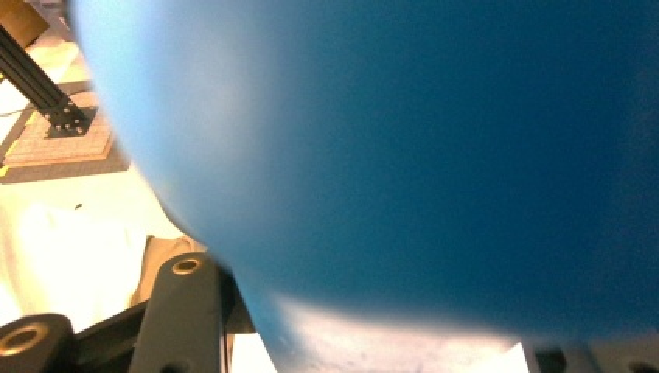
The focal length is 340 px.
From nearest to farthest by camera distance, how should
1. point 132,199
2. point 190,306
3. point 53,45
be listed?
point 190,306 → point 132,199 → point 53,45

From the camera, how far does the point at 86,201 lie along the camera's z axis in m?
1.14

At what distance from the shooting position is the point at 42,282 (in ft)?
1.07

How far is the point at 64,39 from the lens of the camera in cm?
175.0

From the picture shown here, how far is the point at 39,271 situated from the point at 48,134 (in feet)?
4.28

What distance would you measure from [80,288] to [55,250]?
53 millimetres

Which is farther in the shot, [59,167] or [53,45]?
[53,45]

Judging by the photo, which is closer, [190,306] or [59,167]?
[190,306]

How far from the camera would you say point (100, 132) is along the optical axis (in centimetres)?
130.4

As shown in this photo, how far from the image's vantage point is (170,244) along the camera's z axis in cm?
43.2

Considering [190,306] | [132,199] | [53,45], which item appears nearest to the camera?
[190,306]

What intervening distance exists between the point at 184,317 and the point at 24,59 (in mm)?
1507

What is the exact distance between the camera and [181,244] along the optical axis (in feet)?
1.42

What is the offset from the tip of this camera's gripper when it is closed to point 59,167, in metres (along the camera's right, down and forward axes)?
(-1.002, -0.076, 1.123)

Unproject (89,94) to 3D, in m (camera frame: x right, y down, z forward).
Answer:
(-1.038, -0.397, 1.449)

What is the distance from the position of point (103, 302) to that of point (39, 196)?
3.681 feet

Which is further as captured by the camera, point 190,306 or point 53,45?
point 53,45

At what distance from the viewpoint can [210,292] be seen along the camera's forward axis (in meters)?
0.07

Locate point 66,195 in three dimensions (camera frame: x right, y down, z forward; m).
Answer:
(-0.912, 0.032, 1.160)

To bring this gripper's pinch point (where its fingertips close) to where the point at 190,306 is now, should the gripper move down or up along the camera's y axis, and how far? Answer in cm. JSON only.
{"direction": "down", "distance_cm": 1.8}

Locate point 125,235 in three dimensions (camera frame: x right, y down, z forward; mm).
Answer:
(-253, 62, 416)

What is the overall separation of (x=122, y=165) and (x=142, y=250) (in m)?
1.00

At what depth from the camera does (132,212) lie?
3.629 ft

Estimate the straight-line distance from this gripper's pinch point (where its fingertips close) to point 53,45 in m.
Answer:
2.27

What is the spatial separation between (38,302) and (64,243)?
7.2 cm

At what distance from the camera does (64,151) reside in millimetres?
1255
